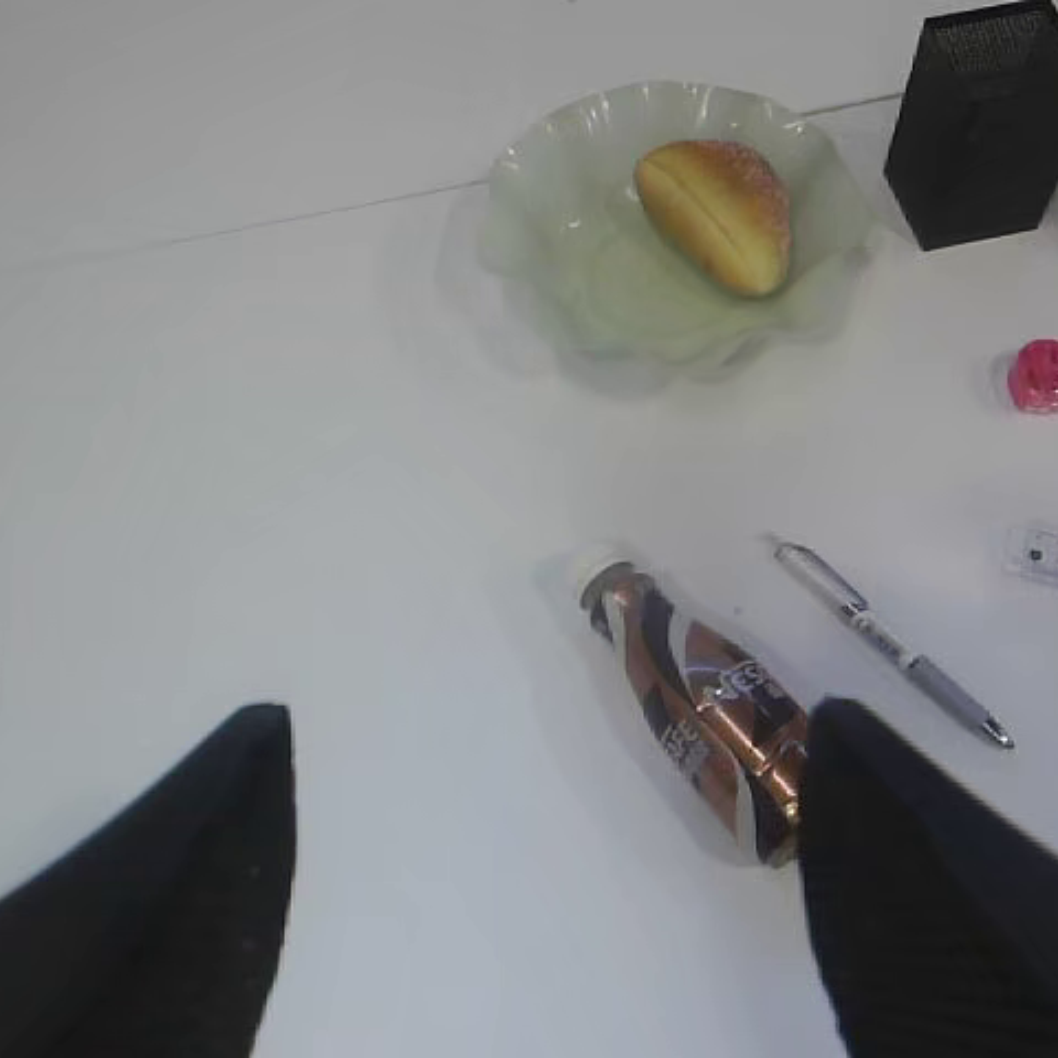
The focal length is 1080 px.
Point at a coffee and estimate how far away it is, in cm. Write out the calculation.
Pixel: (702, 706)
Endpoints: (659, 742), (760, 663)
Size in the image = sqrt((760 - 659)^2 + (742 - 663)^2) = 128 px
Actual size: about 5.6 cm
Distance from the camera = focal length * actual size / size in the image = 1080 * 5.6 / 128 = 47.2 cm
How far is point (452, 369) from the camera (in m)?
0.633
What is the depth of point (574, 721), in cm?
51.7
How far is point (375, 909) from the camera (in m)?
0.482
